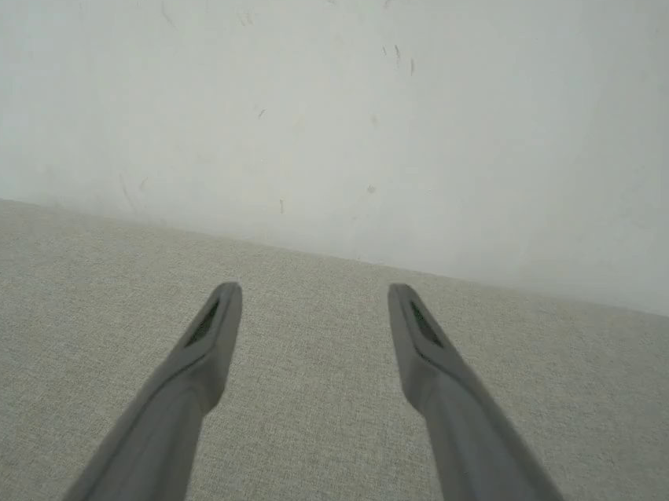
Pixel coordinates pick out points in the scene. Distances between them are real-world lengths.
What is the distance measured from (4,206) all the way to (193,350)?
1.902ft

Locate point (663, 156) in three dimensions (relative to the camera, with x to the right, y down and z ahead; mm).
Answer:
(353, -101, 424)

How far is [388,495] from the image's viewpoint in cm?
21.4

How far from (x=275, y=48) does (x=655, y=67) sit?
1.293 feet

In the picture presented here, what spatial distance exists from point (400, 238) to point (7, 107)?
0.641 meters

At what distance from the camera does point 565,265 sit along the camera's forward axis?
0.519 meters

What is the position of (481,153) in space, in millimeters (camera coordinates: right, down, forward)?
(171, -114, 464)

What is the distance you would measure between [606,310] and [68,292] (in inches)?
20.47

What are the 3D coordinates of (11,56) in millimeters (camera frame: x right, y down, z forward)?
(-469, -282, 521)

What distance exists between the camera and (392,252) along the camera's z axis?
0.564 metres

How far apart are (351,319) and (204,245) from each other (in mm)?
200

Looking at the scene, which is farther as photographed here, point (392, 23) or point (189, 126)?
point (189, 126)

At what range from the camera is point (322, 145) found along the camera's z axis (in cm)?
50.0

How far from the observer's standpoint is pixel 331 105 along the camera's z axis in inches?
18.49

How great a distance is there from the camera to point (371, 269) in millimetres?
423

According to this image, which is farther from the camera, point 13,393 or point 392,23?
point 392,23

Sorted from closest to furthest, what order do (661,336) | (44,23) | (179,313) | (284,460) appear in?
(284,460)
(179,313)
(661,336)
(44,23)

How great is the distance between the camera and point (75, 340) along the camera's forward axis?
0.280 metres

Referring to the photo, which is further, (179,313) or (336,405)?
(179,313)

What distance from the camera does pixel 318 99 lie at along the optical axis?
469 millimetres

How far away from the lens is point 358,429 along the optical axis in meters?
0.246

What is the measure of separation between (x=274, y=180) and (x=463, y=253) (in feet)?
0.917

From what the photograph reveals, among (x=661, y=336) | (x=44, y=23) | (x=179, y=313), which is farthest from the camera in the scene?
(x=44, y=23)
